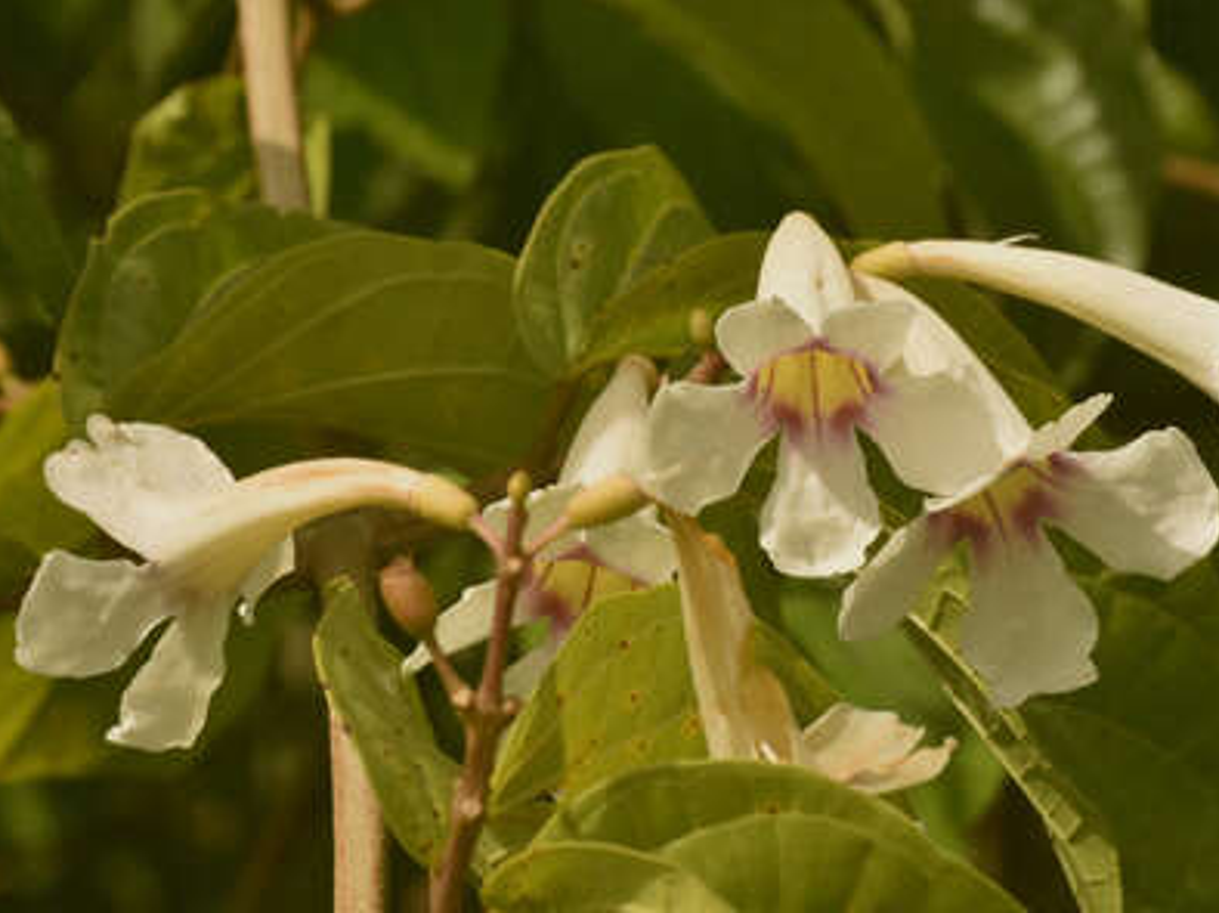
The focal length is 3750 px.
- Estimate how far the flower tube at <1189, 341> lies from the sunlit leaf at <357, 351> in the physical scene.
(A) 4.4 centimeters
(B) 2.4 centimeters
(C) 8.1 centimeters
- (C) 8.1 centimeters
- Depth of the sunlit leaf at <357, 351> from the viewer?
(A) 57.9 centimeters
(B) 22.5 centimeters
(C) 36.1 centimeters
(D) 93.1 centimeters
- (C) 36.1 centimeters
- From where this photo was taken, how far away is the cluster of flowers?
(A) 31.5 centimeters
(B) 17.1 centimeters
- (A) 31.5 centimeters
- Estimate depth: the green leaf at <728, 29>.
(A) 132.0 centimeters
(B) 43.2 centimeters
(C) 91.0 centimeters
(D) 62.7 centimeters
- (B) 43.2 centimeters
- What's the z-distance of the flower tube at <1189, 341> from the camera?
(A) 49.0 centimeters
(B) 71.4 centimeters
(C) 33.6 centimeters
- (C) 33.6 centimeters
